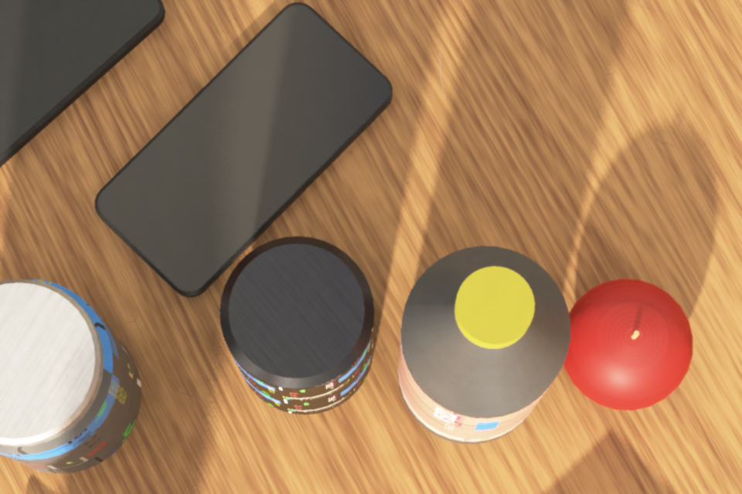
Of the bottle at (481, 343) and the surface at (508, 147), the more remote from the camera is the surface at (508, 147).
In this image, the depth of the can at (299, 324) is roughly 90.8 cm.
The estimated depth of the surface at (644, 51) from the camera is 105.4 cm.
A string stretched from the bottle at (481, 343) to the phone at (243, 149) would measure 26.0 cm.
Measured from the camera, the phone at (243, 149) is 103.8 cm away.
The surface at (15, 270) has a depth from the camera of 103.6 cm.
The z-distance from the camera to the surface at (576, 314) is 98.9 cm.
